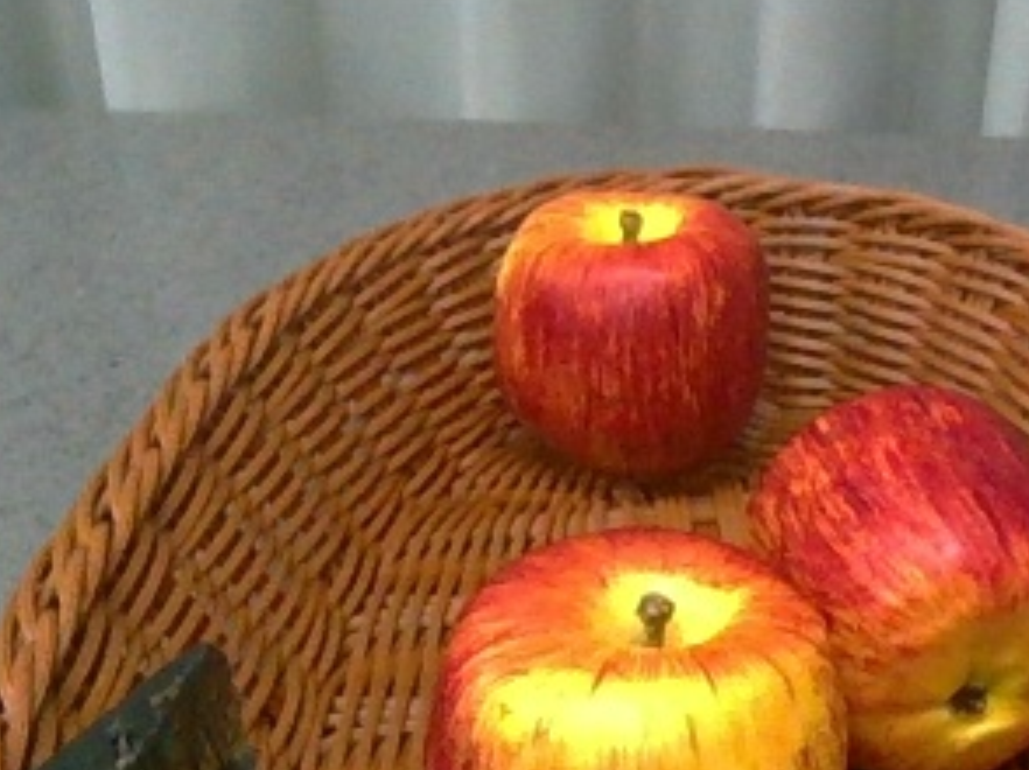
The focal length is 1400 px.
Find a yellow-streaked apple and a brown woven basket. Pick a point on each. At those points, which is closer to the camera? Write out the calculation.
Yellow-streaked apple: pixel (635, 747), depth ≈ 20.6 cm
Brown woven basket: pixel (257, 456), depth ≈ 30.9 cm
Compare the depths: 20.6 < 30.9
Answer: yellow-streaked apple
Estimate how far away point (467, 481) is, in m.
0.366
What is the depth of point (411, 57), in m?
0.645
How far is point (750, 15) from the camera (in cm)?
62.8
